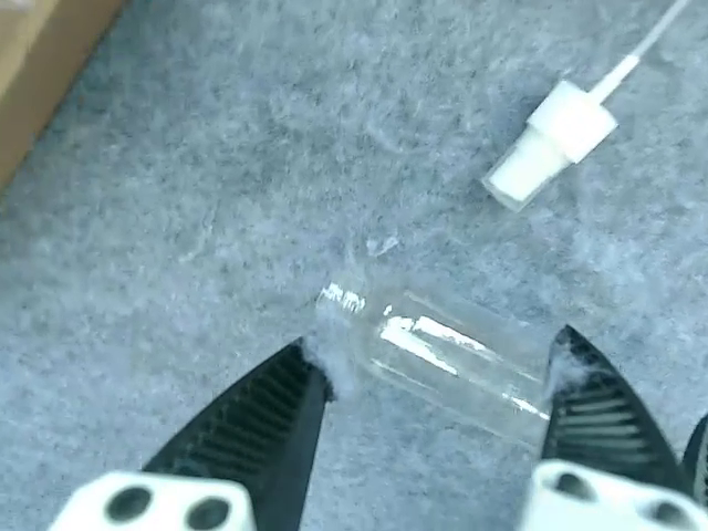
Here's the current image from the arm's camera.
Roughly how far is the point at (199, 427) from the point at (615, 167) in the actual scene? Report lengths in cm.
17 centimeters
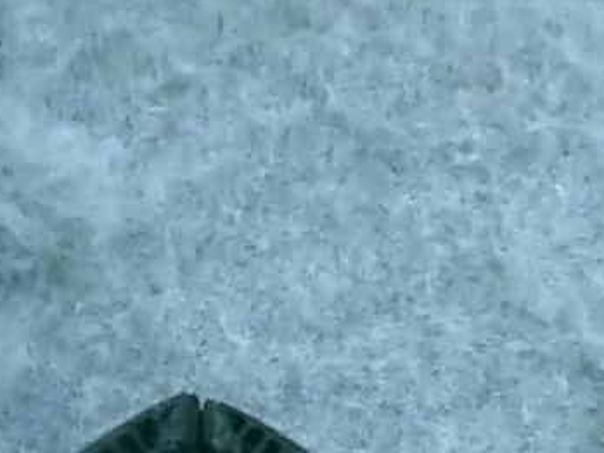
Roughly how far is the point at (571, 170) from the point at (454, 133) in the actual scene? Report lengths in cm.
3 centimeters
